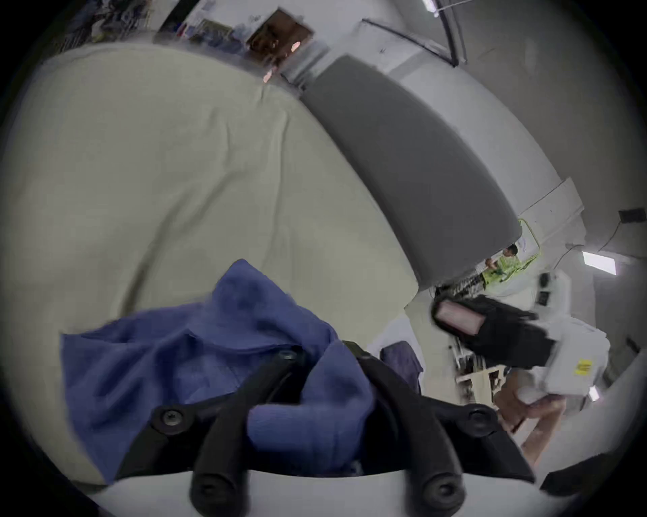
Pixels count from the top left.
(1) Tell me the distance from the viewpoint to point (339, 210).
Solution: 51.4cm
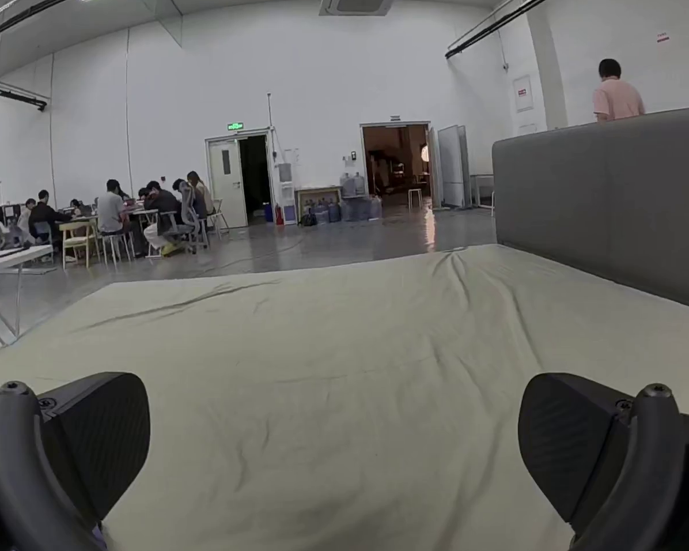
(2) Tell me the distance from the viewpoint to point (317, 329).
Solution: 86.9cm
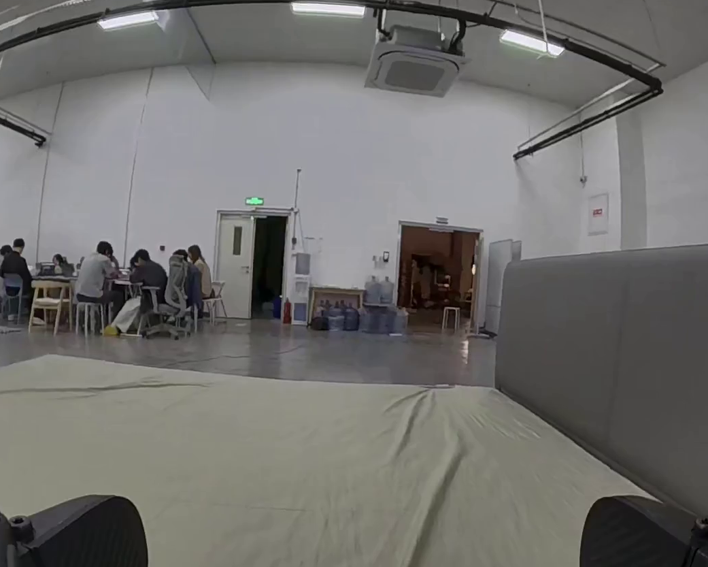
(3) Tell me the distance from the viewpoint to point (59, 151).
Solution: 673.3cm
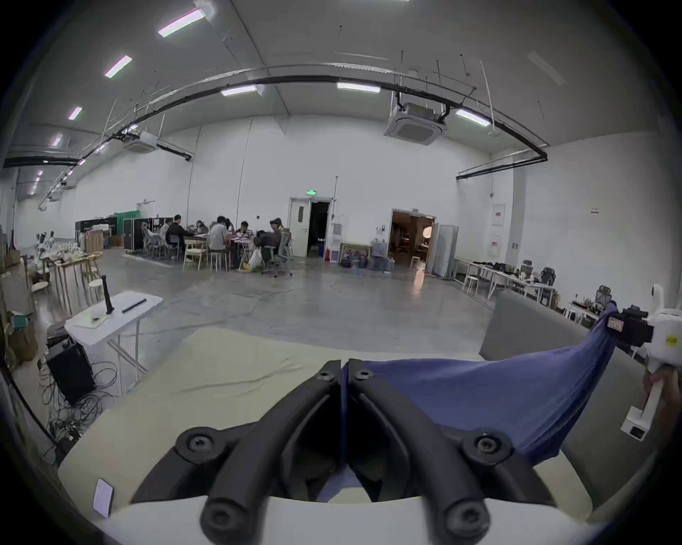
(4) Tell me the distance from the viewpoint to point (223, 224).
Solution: 408.1cm
